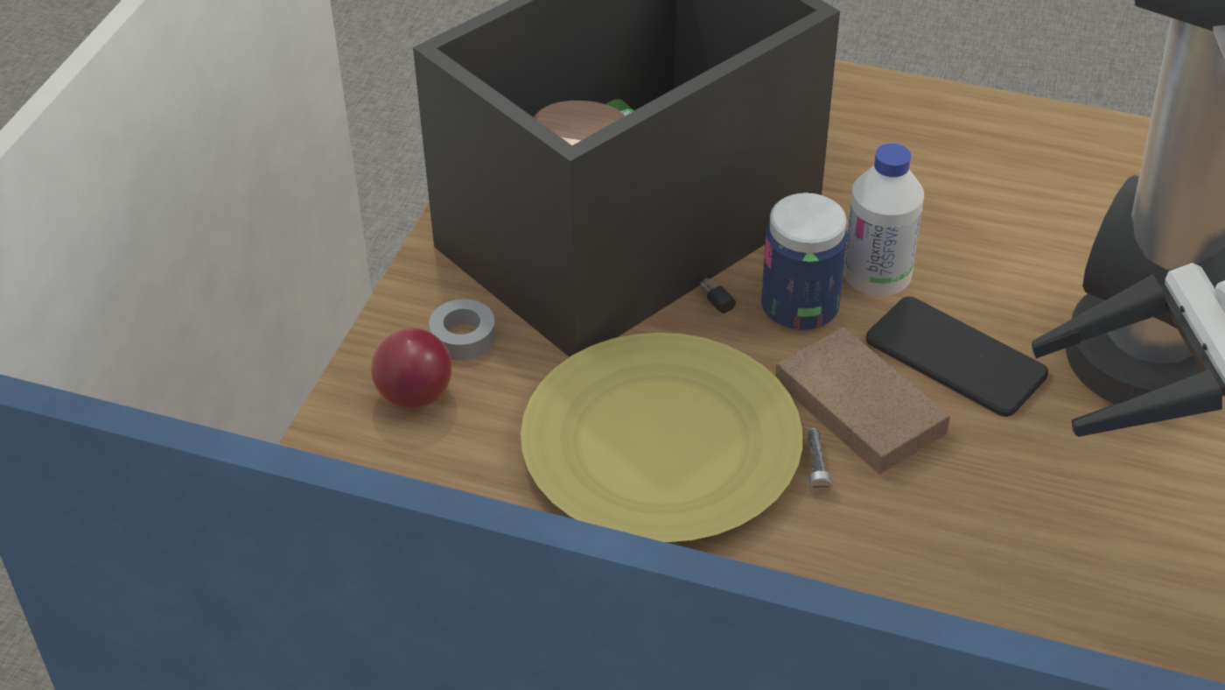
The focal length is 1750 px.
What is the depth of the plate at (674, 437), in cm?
143.9
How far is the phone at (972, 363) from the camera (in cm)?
152.9
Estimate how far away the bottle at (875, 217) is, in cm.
152.2
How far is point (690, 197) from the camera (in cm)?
147.4
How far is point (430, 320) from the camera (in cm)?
150.3
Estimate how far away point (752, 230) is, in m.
1.57
